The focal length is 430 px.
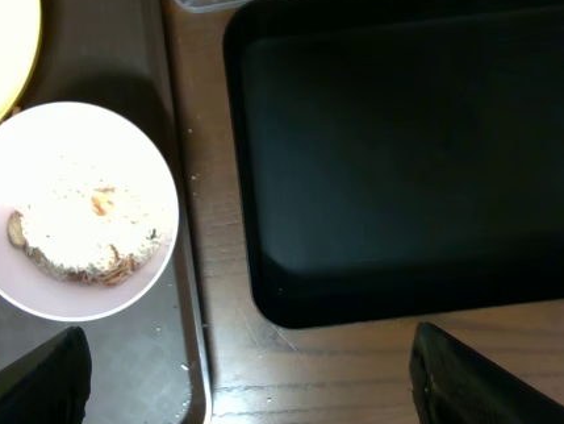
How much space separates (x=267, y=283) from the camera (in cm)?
28.4

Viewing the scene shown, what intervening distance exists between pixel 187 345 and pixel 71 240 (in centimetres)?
10.2

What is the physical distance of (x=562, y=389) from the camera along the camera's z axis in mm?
315

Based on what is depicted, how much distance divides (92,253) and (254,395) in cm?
14.5

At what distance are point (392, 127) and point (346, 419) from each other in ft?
0.660

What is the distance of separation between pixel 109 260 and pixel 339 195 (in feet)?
0.503

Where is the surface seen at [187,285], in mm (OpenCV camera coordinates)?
(-63, 48, 279)

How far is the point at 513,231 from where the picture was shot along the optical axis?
0.298 meters

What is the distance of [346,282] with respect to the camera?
0.953 ft

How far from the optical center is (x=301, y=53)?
275mm

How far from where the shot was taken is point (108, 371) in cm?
27.9

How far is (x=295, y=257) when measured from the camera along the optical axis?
0.286 metres

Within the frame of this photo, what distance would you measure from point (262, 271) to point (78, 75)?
0.175m

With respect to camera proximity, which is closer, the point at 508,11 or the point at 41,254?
the point at 41,254

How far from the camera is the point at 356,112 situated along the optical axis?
0.281m

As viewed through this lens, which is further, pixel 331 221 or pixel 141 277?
pixel 331 221

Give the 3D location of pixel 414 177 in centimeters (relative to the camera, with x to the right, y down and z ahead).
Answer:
(8.6, -2.3, 28.8)

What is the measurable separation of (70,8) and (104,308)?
0.190 m

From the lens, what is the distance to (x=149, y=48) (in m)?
0.265

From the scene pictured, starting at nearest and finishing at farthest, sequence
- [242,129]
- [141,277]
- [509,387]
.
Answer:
[509,387]
[141,277]
[242,129]

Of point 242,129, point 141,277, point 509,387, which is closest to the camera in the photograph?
point 509,387

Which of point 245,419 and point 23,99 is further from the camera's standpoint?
point 245,419

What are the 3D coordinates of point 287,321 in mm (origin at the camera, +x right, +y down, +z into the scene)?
(3, 67, 263)
